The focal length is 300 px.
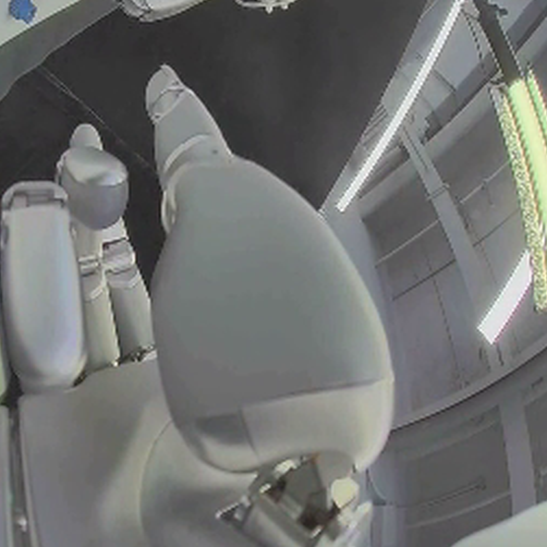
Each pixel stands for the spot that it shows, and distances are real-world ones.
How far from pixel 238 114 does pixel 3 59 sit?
95.9 cm

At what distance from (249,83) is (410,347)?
2472mm

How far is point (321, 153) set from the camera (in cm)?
126.9

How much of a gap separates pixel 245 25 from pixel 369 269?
2.313 meters

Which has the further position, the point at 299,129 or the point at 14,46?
the point at 299,129

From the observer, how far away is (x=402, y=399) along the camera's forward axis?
2.653m

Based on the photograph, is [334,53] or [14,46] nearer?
[14,46]

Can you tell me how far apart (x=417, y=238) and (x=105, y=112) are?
9.053ft

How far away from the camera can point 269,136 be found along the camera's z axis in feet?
3.805

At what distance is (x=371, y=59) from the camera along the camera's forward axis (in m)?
1.077

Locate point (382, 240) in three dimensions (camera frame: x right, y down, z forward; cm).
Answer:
(113.4, -22.4, 305.7)

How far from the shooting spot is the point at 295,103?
1.100m

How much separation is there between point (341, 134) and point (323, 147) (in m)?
0.090

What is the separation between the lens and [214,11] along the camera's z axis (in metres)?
0.807

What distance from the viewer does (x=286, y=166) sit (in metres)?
1.269

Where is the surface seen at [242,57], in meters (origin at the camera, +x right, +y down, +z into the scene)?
(-0.079, -0.615, 0.940)

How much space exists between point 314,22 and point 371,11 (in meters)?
0.253

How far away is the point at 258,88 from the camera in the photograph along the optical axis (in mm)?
1024

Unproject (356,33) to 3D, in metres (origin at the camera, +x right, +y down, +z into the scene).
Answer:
(0.376, -0.705, 0.999)

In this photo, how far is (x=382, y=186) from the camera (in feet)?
10.153
